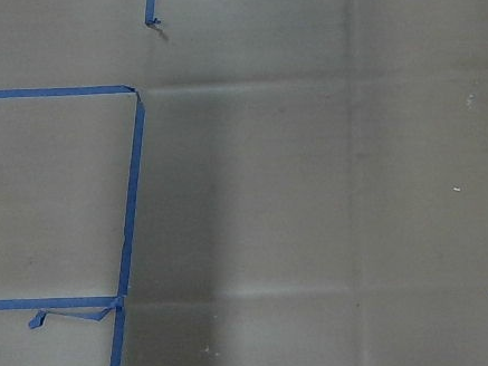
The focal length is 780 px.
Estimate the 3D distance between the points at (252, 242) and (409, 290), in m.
0.169
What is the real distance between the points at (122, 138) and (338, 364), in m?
0.340
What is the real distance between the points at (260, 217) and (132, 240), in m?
0.138
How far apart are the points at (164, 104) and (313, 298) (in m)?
0.279
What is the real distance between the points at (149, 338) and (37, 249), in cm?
16.0
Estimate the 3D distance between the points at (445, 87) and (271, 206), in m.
0.233
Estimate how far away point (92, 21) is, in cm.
93.8
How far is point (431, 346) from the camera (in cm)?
76.4
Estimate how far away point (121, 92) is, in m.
0.897
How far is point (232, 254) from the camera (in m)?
0.809
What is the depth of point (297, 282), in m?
0.795
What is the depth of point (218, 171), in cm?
84.9
